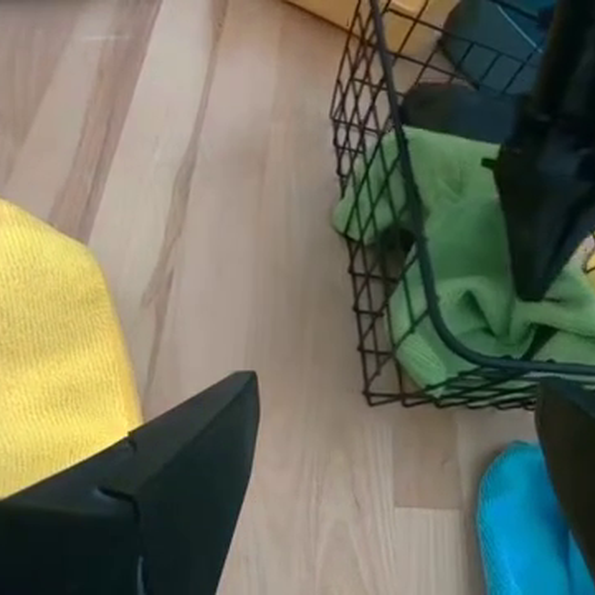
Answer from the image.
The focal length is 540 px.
Is the gripper currently to the right of the blue towel at [531, 554], so that it must move left?
Answer: No.
Q: how far are the fingertips from the green towel at [493, 321]? (in millimetres) A rough figure will do. Number only.
Answer: 210
What distance separates the blue towel at [531, 554] from the camera? (in millimetres) A rough figure will do. Number only.
Answer: 301
wrist cam: the blue towel at [531, 554] above or below the jaws' center line, how far
(in millimetres) A rough figure will do.
Answer: down 185
